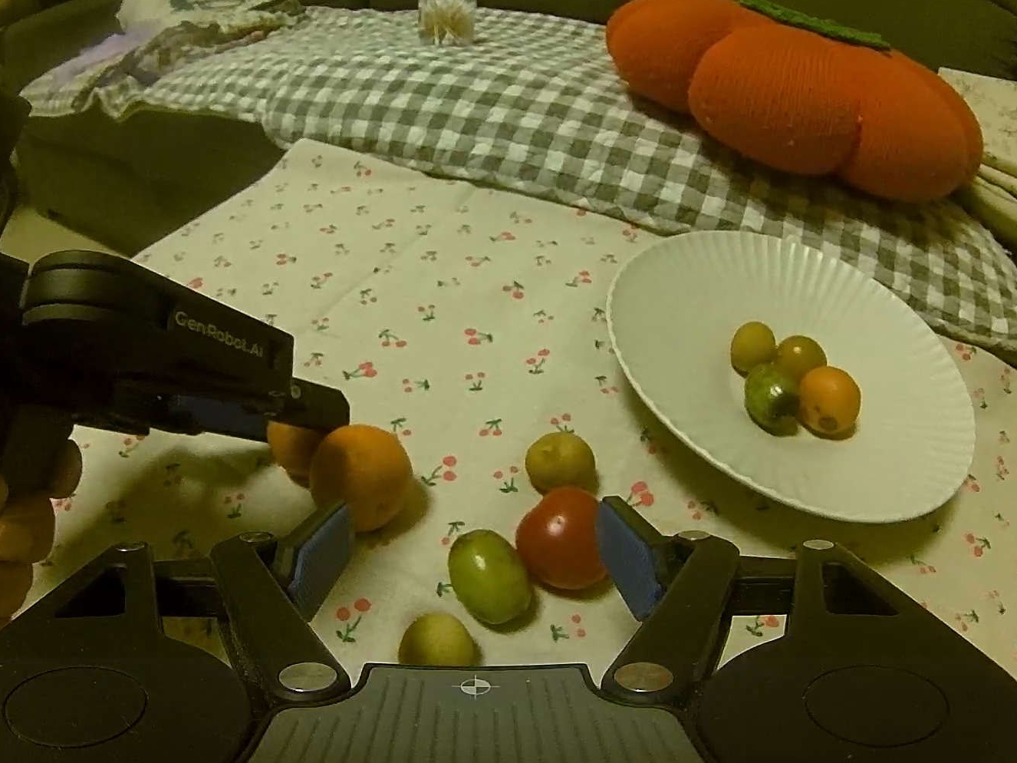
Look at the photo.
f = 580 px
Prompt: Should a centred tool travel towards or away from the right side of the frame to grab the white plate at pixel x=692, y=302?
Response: towards

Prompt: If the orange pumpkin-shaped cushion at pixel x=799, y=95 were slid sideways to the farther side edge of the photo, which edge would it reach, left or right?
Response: left

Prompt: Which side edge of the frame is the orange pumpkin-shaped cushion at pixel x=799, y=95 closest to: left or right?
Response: right

